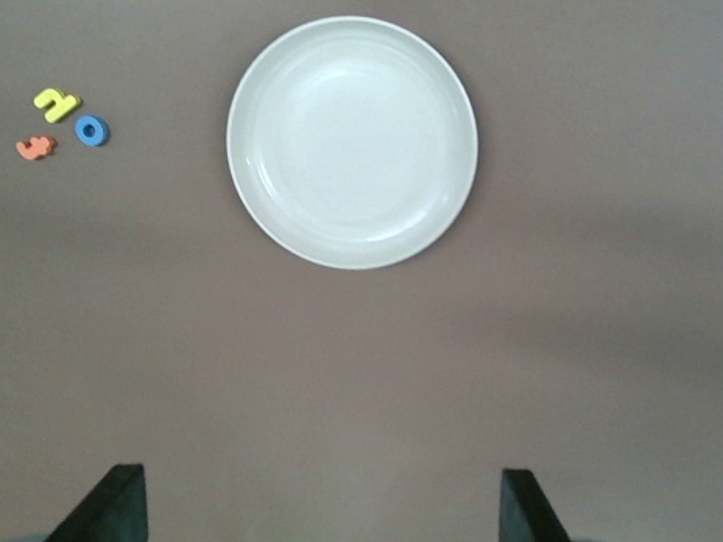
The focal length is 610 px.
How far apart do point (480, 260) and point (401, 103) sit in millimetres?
149

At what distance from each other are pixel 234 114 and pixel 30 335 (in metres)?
0.321

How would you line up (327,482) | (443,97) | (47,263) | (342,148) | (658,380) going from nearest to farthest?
(443,97), (342,148), (658,380), (47,263), (327,482)

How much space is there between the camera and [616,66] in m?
0.454

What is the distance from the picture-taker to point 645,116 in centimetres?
46.4

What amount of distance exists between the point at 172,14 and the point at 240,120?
0.332 ft

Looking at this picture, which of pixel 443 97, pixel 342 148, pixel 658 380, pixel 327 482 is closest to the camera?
pixel 443 97

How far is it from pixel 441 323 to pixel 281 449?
213 millimetres

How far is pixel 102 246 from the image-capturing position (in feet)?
1.829

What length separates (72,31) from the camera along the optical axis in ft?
1.618

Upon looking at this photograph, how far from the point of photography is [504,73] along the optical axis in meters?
0.466

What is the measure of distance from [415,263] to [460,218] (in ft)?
0.183

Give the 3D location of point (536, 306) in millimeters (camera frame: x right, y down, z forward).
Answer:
(153, 31, 526)

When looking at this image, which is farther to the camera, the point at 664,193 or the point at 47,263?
the point at 47,263

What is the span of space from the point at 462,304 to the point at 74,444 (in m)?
0.435

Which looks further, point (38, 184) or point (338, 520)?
point (338, 520)

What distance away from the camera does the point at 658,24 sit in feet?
1.447

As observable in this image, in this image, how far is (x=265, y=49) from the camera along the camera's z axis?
45.7 cm

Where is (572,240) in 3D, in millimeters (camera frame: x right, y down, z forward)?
(177, -26, 503)

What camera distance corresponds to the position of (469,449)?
58.2 centimetres

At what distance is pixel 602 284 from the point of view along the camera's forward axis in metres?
0.512

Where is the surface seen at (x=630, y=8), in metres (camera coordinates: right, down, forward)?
(0.200, -0.195, 0.440)
